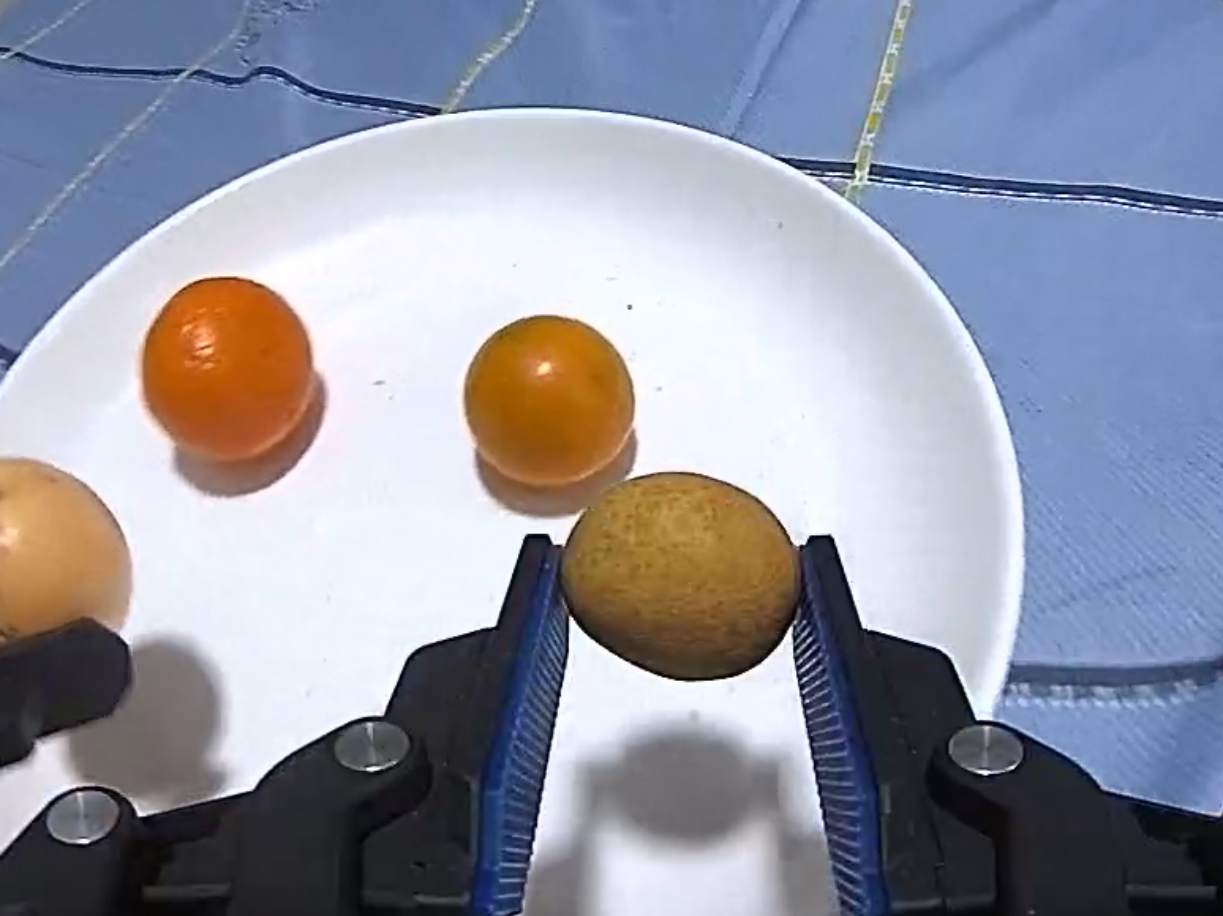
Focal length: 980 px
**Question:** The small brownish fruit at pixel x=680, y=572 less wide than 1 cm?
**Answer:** No

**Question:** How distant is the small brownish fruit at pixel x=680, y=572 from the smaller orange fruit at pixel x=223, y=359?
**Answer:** 0.150 m or so.

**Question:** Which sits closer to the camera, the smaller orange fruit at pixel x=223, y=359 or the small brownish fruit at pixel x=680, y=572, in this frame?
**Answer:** It's the small brownish fruit.

